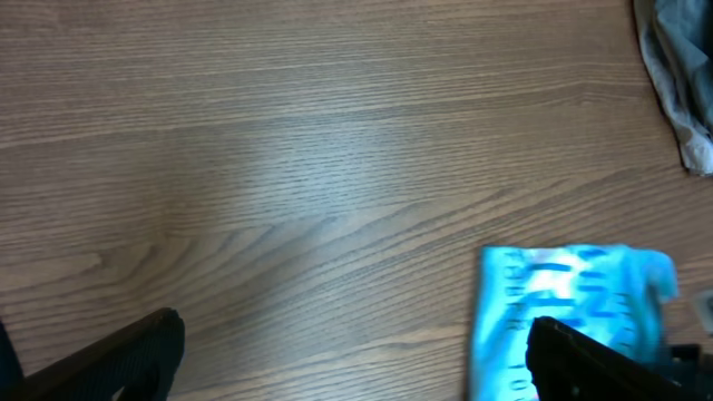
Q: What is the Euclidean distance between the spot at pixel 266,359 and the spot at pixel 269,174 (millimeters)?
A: about 157mm
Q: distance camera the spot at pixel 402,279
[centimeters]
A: about 34.0cm
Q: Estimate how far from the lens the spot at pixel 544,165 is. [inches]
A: about 15.1in
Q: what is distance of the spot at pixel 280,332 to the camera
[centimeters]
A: about 31.0cm
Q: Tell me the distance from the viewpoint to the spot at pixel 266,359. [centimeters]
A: about 30.7cm
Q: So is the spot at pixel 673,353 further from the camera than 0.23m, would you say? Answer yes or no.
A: yes
